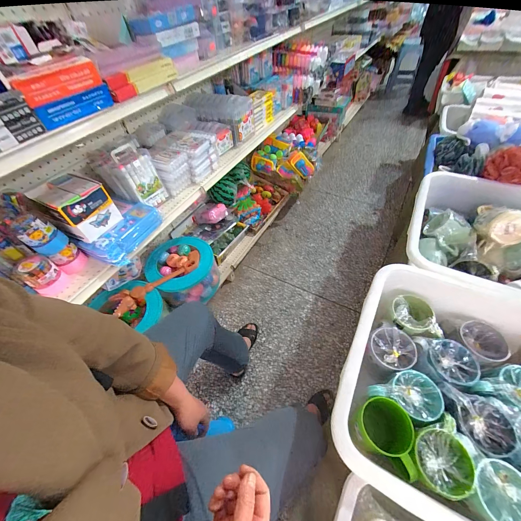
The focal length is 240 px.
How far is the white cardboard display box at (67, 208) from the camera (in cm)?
65.3
